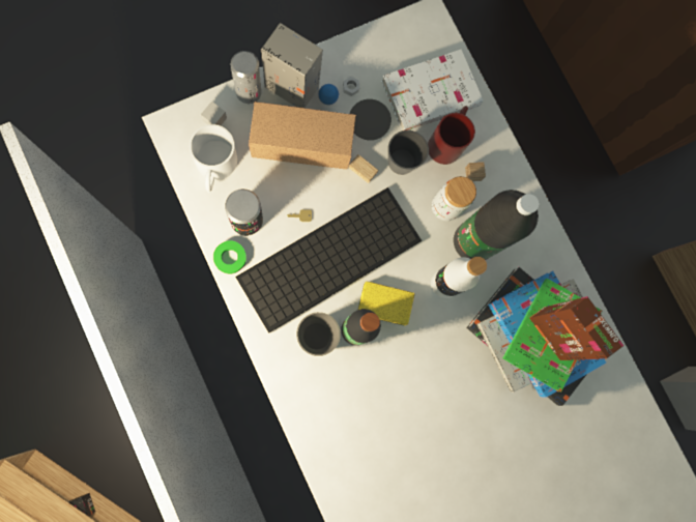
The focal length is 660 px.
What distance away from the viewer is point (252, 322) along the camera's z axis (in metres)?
1.292

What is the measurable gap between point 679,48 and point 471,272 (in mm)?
1196

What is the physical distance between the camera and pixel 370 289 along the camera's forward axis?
1.294 m

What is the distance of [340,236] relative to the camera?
4.326ft

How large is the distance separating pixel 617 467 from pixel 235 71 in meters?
1.057

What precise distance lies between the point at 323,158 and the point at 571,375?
0.626 metres

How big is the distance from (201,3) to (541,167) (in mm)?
1343

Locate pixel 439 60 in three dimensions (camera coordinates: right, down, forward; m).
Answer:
(0.190, -0.417, 1.388)

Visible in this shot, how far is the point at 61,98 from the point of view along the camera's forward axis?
225.2 centimetres

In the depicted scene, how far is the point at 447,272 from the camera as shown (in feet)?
3.934

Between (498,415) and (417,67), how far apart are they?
723 millimetres

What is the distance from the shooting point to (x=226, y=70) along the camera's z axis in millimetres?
2322

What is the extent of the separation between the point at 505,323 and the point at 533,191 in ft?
1.000

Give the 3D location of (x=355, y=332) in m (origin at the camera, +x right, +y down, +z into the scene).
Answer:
(0.013, 0.124, 1.148)

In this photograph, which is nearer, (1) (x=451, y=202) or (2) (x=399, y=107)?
(1) (x=451, y=202)

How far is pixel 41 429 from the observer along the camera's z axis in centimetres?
207.2

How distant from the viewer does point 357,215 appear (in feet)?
4.360

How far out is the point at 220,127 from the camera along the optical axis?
1.262 meters

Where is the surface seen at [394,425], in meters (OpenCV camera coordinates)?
(0.089, 0.317, 1.285)
